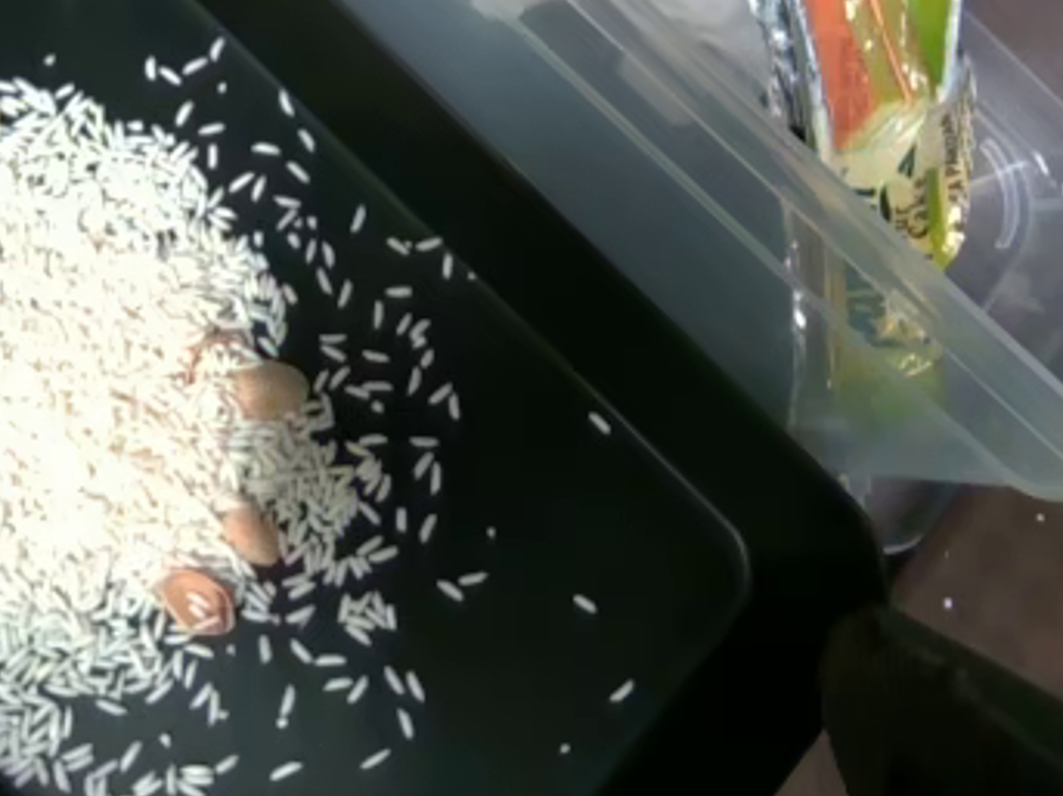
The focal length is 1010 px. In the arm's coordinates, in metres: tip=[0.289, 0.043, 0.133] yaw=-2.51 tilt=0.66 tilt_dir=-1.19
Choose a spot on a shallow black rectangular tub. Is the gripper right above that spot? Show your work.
Shallow black rectangular tub: pixel (667, 515)
Where the gripper would land: (260, 566)
Gap right in the picture ≈ 0.100 m
Gap up in the picture ≈ 0.011 m
Picture right, in the arm's axes = (cos(yaw), sin(yaw)) = (cos(-2.51), sin(-2.51)) = (-0.807, -0.590)
Picture up, in the arm's axes = (-sin(yaw), cos(yaw)) = (0.590, -0.807)
Move = gap right · picture right + gap up · picture up = 0.100 · (-0.807, -0.590) + 0.011 · (0.590, -0.807) = (-0.074, -0.068) m
New position = tip + move = (0.289, 0.043) + (-0.074, -0.068) = (0.215, -0.025) m
Distance to move = √((-0.074)² + (-0.068)²) = 0.100 m
Lined up (within 0.02 m)? 0.100 ≥ 0.02, so no
